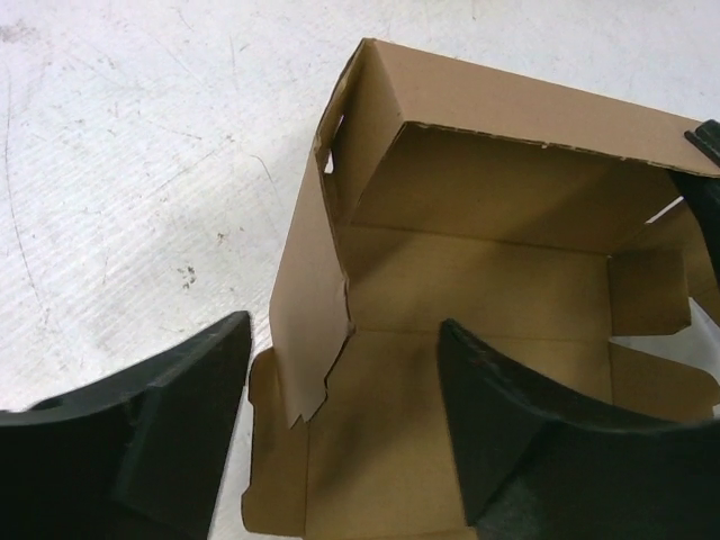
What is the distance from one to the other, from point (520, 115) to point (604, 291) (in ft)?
0.54

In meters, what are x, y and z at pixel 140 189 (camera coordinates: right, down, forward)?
(-0.116, -0.046, 0.235)

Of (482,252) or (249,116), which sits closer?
(482,252)

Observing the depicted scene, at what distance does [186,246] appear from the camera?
0.23 meters

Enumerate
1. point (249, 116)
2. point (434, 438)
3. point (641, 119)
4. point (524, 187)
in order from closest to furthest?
1. point (641, 119)
2. point (524, 187)
3. point (434, 438)
4. point (249, 116)

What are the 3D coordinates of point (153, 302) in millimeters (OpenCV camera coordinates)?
(-104, 14, 224)

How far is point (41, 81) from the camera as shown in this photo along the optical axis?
0.789ft

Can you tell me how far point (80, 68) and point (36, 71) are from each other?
0.89 inches

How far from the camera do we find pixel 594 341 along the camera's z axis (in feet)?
0.78

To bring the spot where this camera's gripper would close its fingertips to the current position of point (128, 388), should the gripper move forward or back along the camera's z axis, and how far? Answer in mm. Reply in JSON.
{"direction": "back", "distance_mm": 66}

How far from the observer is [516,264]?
0.23m

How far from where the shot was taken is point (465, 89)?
118 millimetres

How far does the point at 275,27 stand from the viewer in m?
0.26

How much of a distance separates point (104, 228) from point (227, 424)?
6.12 inches

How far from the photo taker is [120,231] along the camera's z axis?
0.753 ft

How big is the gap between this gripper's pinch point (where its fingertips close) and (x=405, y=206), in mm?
67

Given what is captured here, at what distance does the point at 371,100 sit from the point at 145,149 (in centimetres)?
17.0

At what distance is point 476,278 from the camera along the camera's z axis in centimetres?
22.1

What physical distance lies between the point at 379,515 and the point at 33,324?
0.19 meters

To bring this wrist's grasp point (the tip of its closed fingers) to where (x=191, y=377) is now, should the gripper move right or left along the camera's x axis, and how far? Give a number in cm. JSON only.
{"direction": "left", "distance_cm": 3.2}

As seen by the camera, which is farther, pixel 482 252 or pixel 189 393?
pixel 482 252

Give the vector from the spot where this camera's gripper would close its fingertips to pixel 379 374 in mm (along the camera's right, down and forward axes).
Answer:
(15, 29, 56)

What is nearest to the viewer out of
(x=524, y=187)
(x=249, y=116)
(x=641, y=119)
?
(x=641, y=119)

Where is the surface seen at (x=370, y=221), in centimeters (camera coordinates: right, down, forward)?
(0.6, -2.4, 19.7)

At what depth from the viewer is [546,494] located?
63 millimetres

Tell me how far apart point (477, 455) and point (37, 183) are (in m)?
0.25

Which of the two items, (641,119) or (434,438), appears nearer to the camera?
(641,119)
